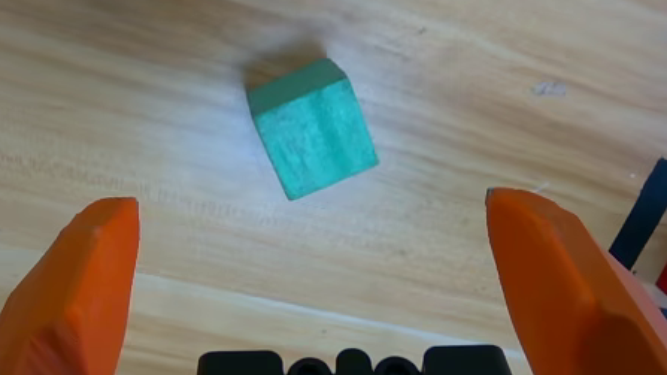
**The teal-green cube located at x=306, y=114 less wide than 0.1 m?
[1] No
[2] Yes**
2

